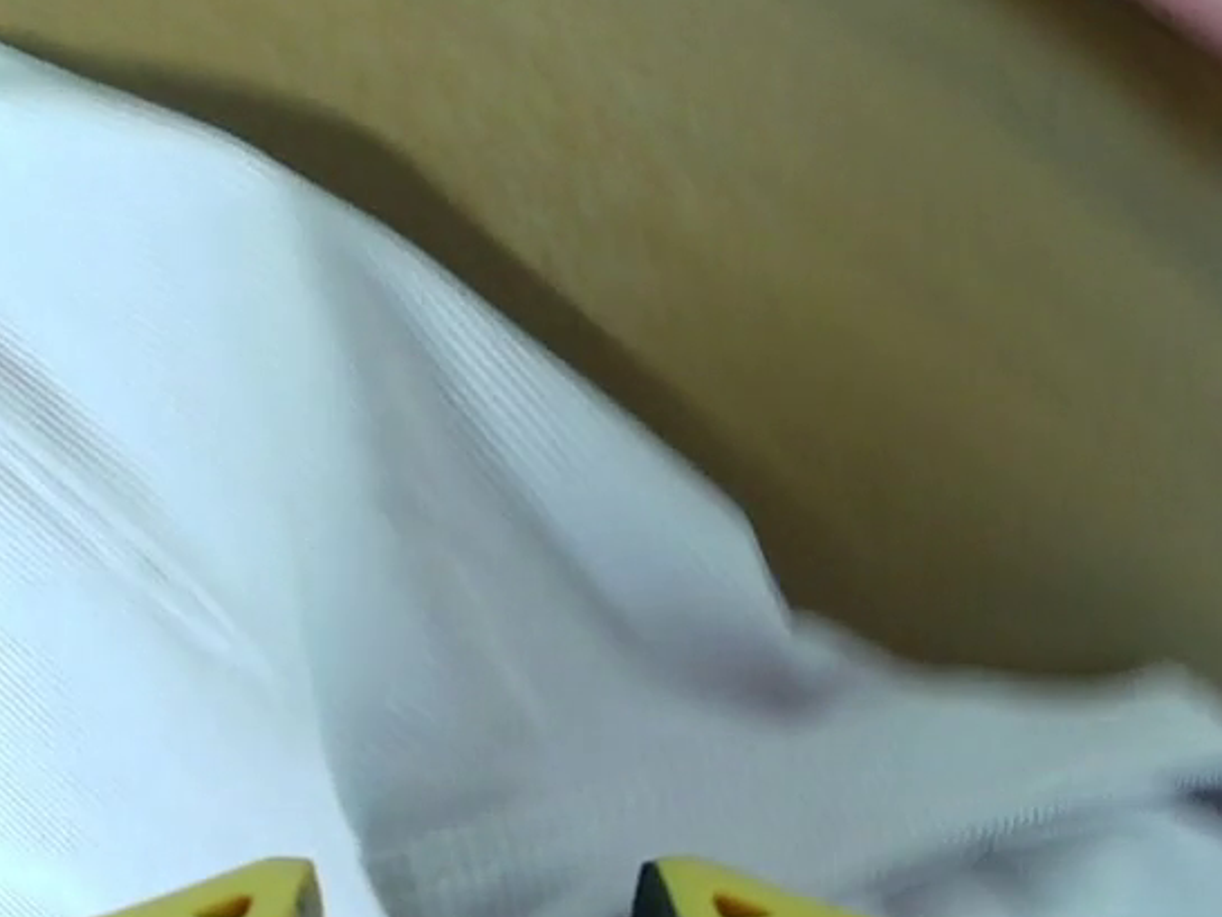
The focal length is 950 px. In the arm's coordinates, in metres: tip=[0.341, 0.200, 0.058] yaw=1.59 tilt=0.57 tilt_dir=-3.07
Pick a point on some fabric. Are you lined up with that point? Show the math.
Fabric: pixel (115, 532)
Going straight down, the gripper lands at: (530, 770)
Error right in the picture ≈ -0.065 m
Error up in the picture ≈ 0.034 m
Picture right, in the arm's axes = (cos(yaw), sin(yaw)) = (cos(1.59), sin(1.59)) = (-0.019, 1.000)
Picture up, in the arm's axes = (-sin(yaw), cos(yaw)) = (-1.000, -0.019)
Move = error right × picture right + error up × picture up = -0.065 × (-0.019, 1.000) + 0.034 × (-1.000, -0.019) = (-0.033, -0.066) m
New position = tip + move = (0.341, 0.200) + (-0.033, -0.066) = (0.308, 0.134) m
Length of the move = √((-0.033)² + (-0.066)²) = 0.074 m
Lined up (within 0.02 m)? 0.074 ≥ 0.02, so no
